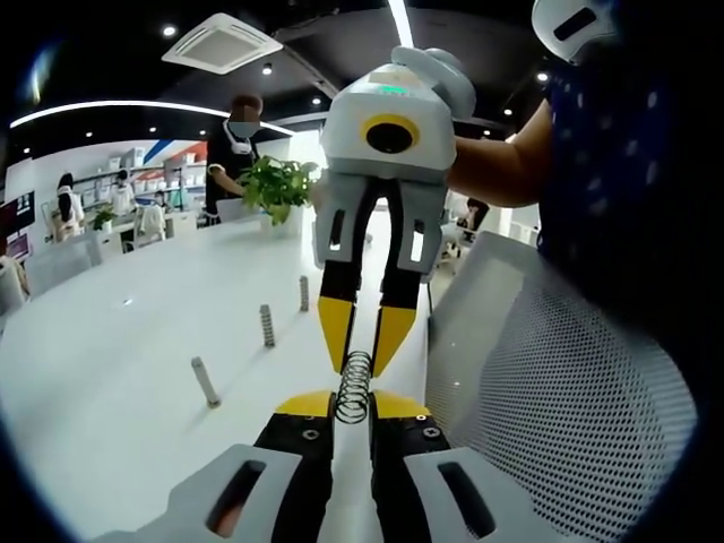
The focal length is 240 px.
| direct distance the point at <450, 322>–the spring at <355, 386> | 24.9 cm |
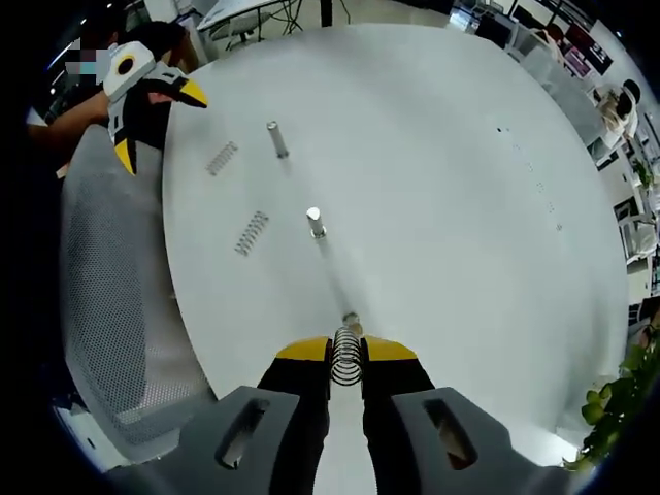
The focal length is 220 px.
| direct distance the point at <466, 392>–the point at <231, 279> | 31.5 cm |
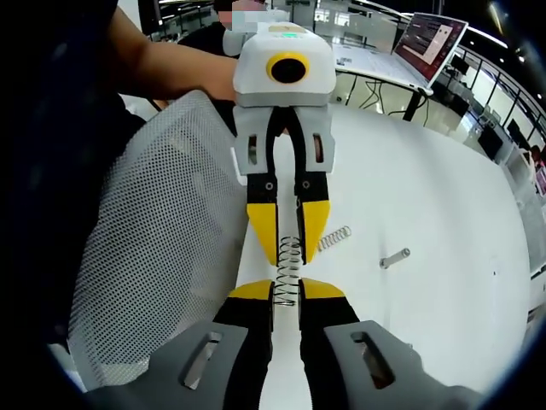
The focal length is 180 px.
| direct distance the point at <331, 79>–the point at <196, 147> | 17.1 cm |
